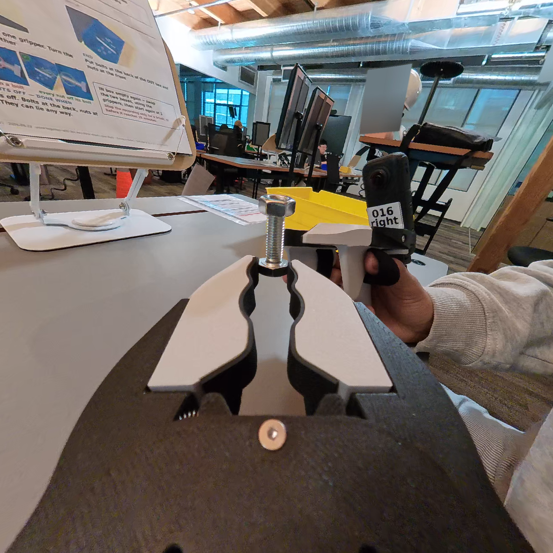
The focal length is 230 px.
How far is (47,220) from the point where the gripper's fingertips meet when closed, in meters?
0.478

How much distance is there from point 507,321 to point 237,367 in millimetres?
299

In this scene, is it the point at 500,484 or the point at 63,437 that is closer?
the point at 63,437

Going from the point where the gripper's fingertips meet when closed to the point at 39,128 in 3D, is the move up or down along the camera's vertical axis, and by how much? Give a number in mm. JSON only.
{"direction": "up", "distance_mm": 167}

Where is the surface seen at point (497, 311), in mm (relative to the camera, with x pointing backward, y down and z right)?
(-238, 36, 226)

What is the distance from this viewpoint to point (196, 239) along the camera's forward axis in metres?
0.463

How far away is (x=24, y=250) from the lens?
0.326 metres

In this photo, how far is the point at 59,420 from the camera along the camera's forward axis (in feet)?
0.508

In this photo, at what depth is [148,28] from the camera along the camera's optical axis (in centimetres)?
38.7

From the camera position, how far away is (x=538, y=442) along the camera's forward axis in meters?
0.188

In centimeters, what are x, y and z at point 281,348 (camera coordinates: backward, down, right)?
(-24.4, 7.6, 0.6)

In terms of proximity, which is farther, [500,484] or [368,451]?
[500,484]

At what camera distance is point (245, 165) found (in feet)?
7.327

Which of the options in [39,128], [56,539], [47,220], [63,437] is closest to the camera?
[56,539]

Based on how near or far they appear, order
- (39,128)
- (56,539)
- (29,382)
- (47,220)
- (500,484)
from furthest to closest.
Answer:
(47,220), (39,128), (500,484), (29,382), (56,539)

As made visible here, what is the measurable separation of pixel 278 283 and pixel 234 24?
711.6 cm

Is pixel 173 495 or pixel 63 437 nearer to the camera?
pixel 173 495

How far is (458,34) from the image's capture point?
11.558 ft

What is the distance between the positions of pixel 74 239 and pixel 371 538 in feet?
1.588

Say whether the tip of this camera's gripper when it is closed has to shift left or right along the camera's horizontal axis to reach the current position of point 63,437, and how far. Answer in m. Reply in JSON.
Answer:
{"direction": "left", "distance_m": 0.134}

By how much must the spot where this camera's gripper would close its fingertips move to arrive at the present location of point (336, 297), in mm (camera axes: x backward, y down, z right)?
(48, 18, 26)

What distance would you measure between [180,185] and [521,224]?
4.924 m

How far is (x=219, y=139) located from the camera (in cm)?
328.3

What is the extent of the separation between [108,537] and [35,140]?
39.6 centimetres

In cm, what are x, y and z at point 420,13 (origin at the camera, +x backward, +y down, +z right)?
(-327.8, -371.0, 204.1)

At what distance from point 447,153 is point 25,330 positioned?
5.986ft

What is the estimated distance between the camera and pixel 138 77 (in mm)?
369
